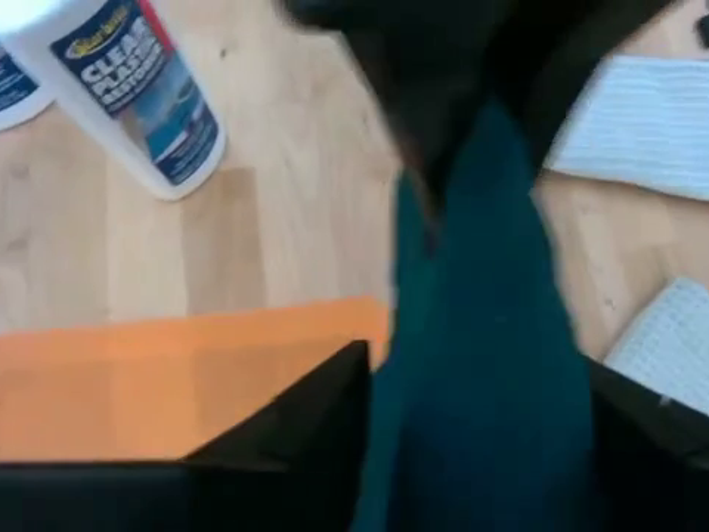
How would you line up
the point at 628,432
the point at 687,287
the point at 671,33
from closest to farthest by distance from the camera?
1. the point at 628,432
2. the point at 687,287
3. the point at 671,33

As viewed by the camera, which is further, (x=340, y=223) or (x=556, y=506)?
(x=340, y=223)

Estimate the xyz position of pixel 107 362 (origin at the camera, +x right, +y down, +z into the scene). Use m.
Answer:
(-0.145, 0.057, 0.296)

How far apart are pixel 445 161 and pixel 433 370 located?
41 mm

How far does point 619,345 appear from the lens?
279mm

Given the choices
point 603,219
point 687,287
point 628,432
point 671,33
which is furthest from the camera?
point 671,33

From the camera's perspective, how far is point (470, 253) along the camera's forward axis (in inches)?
3.23

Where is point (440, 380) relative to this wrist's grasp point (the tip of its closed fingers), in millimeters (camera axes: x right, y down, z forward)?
(-7, -1, -30)

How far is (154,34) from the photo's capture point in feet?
0.740

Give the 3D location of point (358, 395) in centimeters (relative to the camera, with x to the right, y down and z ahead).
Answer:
(0.1, 2.4, 8.8)

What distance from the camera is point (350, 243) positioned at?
312 mm

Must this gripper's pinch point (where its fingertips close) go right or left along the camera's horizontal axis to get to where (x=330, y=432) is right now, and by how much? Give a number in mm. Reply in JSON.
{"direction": "left", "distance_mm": 25}

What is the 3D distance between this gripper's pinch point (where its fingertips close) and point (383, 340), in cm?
18.9

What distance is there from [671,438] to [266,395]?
25.3 centimetres

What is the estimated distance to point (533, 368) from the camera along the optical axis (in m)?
0.075

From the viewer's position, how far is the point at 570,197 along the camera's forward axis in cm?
31.6

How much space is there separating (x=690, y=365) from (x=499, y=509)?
0.876 feet

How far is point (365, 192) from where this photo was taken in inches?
12.66

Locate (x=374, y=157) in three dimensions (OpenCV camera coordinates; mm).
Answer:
(14, -74, 328)

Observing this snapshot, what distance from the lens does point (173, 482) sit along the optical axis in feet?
0.120

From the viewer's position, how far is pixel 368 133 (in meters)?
0.332

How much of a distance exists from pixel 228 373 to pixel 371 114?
0.195m

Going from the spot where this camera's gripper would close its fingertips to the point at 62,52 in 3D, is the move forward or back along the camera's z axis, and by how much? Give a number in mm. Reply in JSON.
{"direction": "forward", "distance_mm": 88}

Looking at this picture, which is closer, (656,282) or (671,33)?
(656,282)

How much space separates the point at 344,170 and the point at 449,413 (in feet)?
0.872

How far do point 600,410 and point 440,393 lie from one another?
0.026 m
